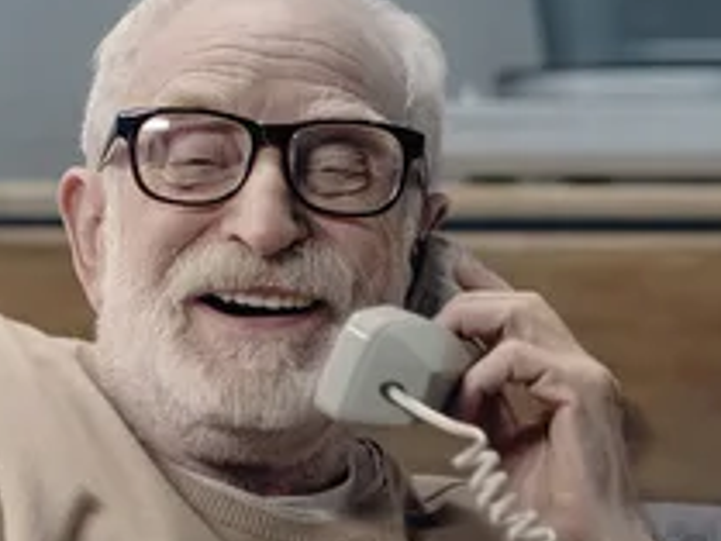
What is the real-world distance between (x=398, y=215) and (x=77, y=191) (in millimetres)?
214

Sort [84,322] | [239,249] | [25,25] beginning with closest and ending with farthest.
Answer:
[239,249] → [84,322] → [25,25]

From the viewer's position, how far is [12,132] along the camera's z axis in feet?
10.4

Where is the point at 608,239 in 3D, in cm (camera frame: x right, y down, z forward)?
(23, -3, 264)

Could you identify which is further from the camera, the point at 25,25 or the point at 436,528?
the point at 25,25

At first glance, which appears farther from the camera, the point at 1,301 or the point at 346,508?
the point at 1,301

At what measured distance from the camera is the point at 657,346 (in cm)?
263

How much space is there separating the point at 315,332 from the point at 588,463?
0.57 ft

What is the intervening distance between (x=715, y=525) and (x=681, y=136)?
0.88m

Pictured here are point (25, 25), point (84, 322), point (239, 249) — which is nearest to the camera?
point (239, 249)

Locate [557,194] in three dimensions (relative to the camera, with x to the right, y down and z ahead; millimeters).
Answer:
(179, -69, 2658)

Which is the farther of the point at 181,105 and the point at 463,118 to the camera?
the point at 463,118

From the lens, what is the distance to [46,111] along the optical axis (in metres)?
3.18

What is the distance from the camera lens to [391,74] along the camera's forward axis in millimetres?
1759

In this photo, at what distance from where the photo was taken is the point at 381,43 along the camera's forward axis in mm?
1765

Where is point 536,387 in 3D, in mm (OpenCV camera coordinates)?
(100, 67, 1653)

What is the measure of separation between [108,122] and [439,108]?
215 millimetres

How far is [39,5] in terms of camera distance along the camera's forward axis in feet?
10.5

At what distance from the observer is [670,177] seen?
2721mm

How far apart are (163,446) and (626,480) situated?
28 cm

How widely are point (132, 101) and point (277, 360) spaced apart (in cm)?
19

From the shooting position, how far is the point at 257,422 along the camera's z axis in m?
1.67

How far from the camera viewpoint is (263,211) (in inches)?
64.5
